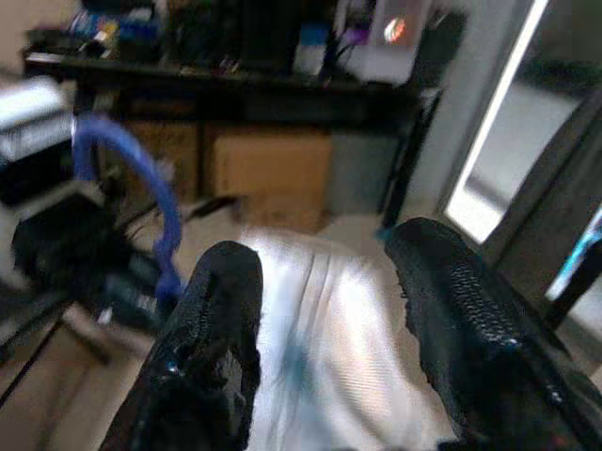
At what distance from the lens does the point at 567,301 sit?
0.646 meters

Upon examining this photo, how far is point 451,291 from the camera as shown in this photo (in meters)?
0.067

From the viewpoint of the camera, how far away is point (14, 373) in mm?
909

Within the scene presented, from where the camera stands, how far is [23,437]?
85.9cm

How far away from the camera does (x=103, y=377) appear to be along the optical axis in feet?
3.033

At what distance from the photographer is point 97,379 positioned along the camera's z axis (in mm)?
921

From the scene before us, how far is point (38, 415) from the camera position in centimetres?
88.0
